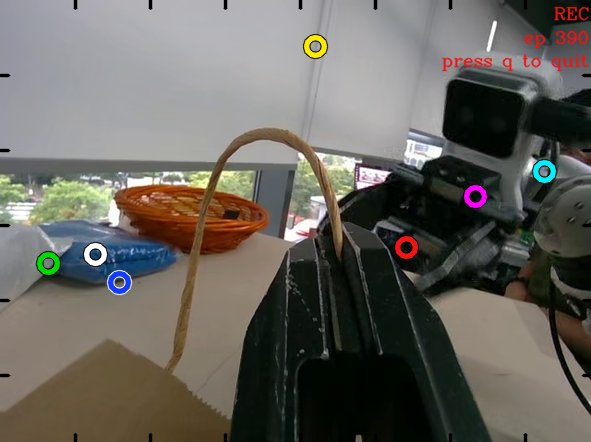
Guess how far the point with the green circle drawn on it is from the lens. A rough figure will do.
around 42 cm
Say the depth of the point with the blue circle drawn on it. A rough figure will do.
around 47 cm
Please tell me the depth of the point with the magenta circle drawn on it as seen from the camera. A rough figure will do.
around 18 cm
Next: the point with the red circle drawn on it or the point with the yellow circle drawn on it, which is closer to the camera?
the point with the red circle drawn on it
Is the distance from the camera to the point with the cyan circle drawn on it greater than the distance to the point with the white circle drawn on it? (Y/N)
N
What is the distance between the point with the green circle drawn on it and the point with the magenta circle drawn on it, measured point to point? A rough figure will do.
around 45 cm
